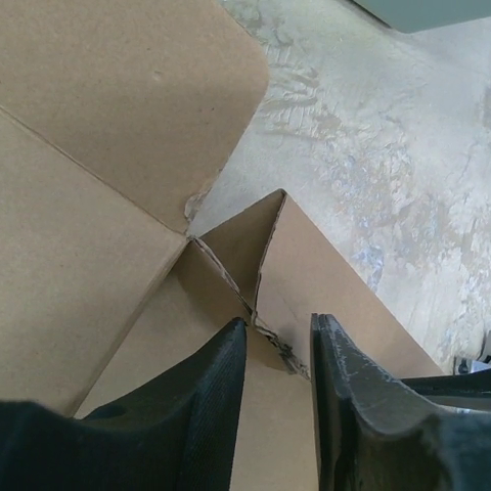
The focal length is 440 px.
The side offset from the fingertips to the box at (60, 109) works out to 5.4 cm left.
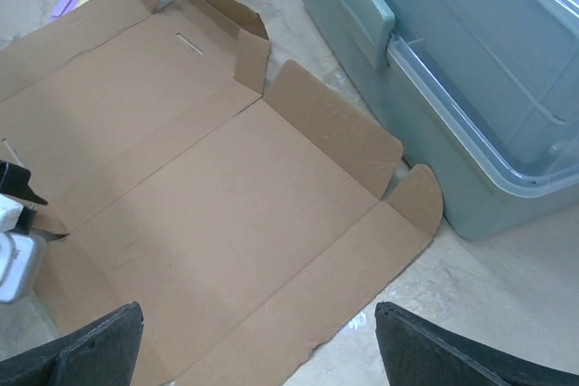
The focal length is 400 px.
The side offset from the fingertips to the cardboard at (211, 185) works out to 5.2 cm left.
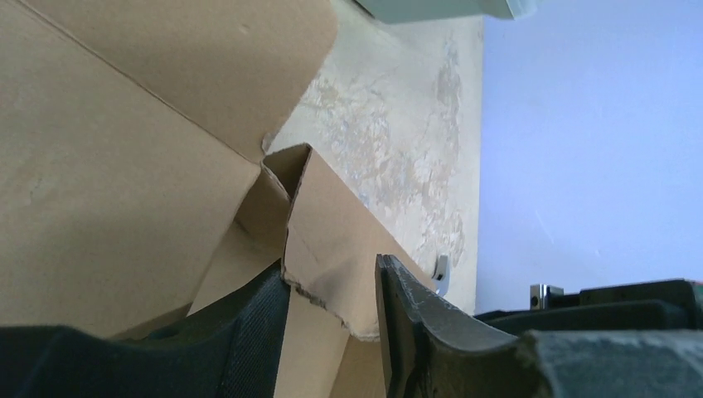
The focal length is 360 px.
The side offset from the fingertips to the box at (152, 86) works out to 5.1 cm left.
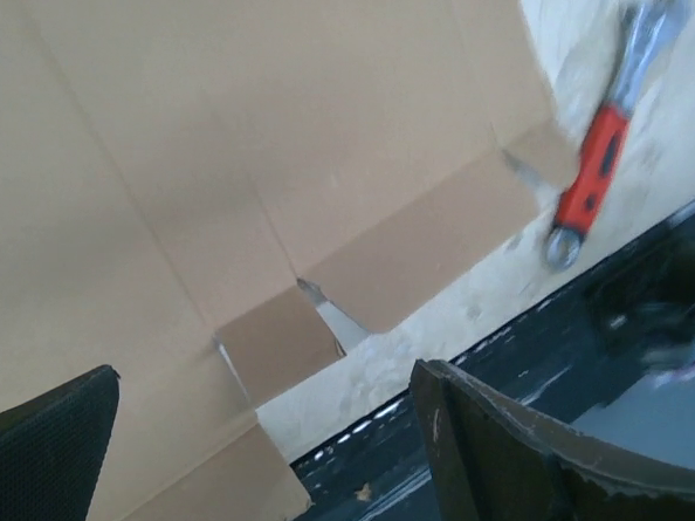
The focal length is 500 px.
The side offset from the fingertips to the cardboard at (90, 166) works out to 9.6 cm left.
